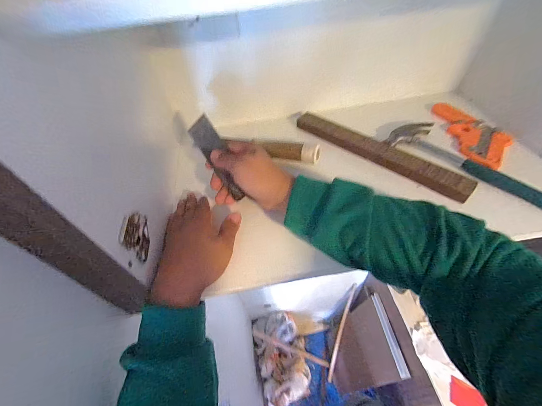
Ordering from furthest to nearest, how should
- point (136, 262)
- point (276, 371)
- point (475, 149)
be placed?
point (276, 371) > point (475, 149) > point (136, 262)

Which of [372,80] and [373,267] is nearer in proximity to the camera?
[373,267]

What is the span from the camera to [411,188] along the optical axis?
0.413 meters

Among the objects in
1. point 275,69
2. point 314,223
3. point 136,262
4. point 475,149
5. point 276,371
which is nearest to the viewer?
point 136,262

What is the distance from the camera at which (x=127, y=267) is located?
0.261 m

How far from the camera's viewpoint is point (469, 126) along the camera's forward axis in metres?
0.472

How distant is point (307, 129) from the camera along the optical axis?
1.658 feet

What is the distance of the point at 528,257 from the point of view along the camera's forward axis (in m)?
0.231

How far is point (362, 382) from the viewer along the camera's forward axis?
1.396 meters

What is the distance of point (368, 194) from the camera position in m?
0.318

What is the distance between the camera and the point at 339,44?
47.8cm

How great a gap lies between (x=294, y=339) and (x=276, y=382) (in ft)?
0.782

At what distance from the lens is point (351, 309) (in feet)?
4.801

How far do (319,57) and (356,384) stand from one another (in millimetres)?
1651

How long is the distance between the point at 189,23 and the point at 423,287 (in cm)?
48.3

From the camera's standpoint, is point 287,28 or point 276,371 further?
point 276,371

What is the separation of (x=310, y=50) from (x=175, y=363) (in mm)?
543

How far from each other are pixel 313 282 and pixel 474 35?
1541mm

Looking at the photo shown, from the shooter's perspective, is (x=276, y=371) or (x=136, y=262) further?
(x=276, y=371)

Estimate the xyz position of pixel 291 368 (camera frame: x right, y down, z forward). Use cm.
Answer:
(11.8, 95.6, 148.7)

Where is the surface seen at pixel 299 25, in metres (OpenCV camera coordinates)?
(0.052, -0.318, 0.460)

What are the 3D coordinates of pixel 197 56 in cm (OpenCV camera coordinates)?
(-12.4, -24.8, 43.4)

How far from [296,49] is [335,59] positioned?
7.9 centimetres
